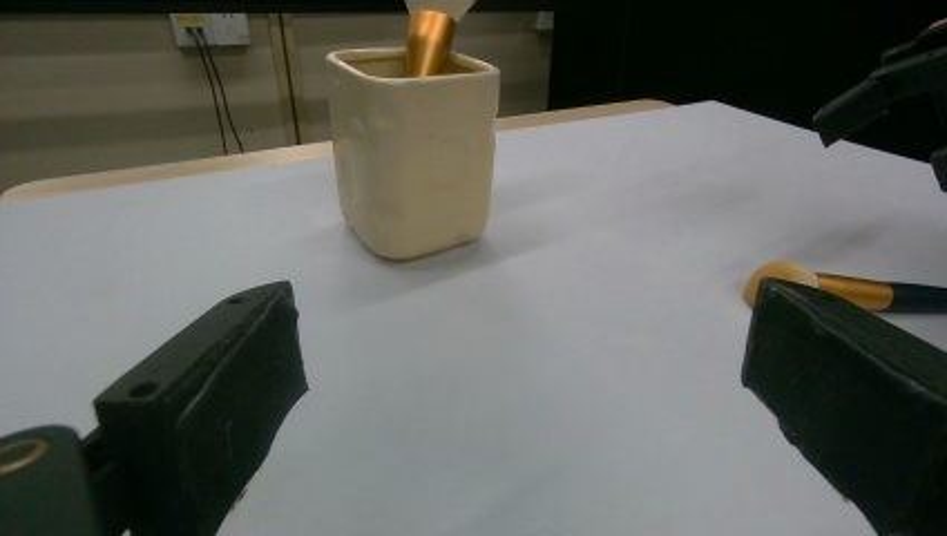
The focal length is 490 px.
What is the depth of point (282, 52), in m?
1.350
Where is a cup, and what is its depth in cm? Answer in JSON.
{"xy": [414, 152], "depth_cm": 25.7}
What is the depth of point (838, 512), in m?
0.177
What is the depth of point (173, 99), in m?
1.245
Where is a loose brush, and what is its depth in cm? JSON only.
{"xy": [861, 291], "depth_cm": 27.4}
